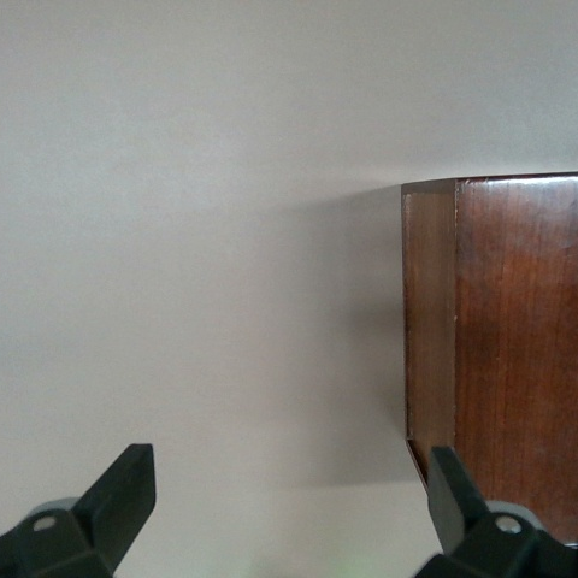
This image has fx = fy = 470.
Relative to the TCP, is the block off to the right? -> yes
Along the approach direction, how far must the gripper still advance to reach the block? I need it in centimeters. Just the number. -> 22.7
How far above or below the gripper's pointing line is the block in the wrist camera image? I need it in centimeters. Just the number. Use signs: + is up. -> +4.9
